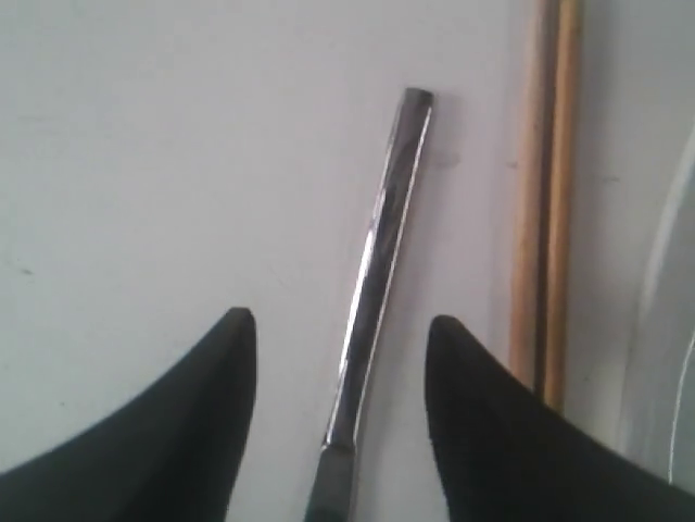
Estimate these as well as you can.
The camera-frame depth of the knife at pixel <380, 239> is 168 mm.
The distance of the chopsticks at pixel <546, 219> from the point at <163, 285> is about 122 mm.
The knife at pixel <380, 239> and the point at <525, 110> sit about 60 mm from each other.
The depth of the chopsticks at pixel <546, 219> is 165 mm.
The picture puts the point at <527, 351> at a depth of 166 mm.
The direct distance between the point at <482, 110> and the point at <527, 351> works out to 76 mm.
